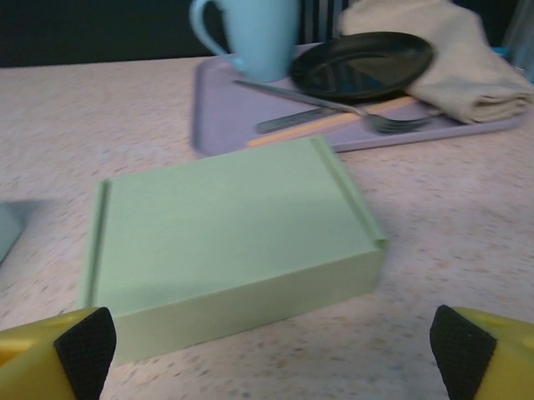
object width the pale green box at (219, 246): 14.9 centimetres
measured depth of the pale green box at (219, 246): 16.7 centimetres
